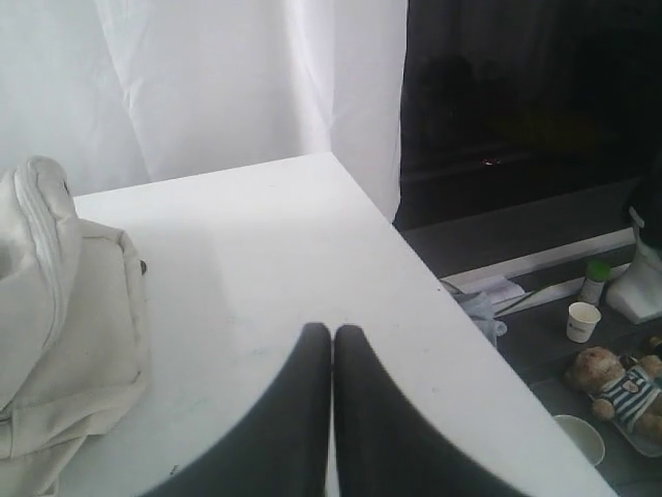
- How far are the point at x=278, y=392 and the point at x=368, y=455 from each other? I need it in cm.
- 2.2 cm
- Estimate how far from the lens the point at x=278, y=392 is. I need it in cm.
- 8.6 cm
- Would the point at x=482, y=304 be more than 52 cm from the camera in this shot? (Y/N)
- Y
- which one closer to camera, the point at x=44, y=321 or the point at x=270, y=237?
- The point at x=44, y=321
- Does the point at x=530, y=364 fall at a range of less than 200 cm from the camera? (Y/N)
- Y
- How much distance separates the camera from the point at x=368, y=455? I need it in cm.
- 6.8 cm
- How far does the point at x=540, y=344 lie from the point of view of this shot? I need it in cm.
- 133.9 cm
